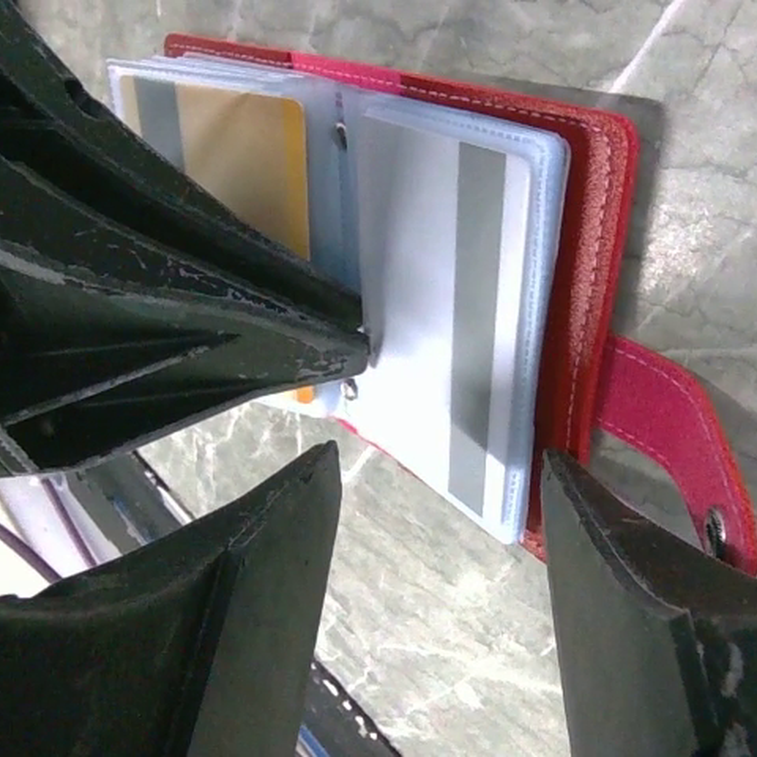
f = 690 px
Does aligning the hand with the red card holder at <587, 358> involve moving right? yes
